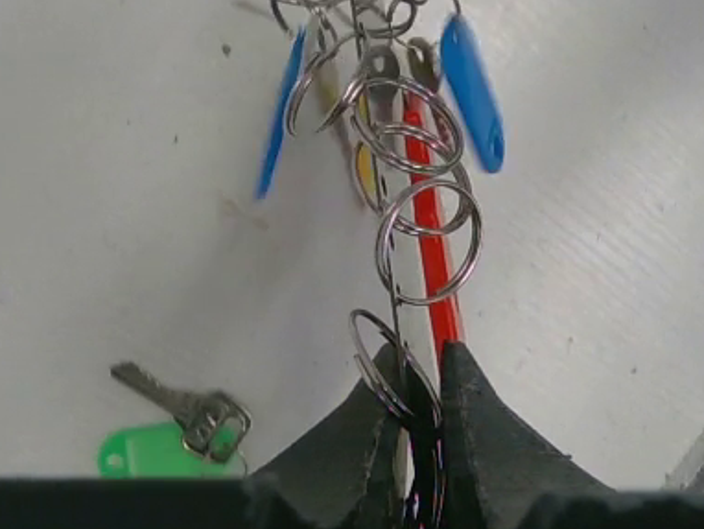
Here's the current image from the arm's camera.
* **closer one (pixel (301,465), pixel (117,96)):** Pixel (301,465)
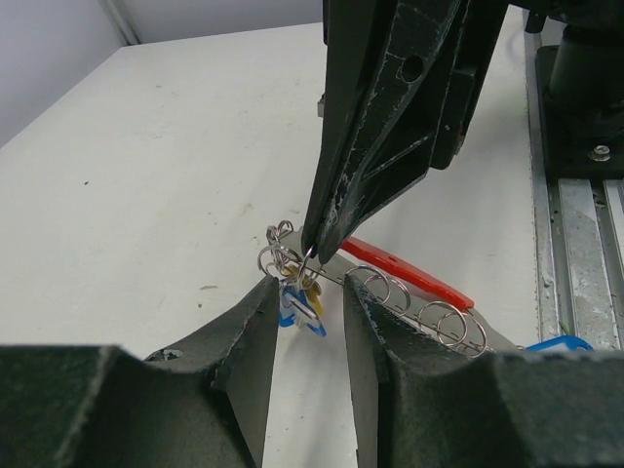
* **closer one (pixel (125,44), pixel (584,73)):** Pixel (584,73)
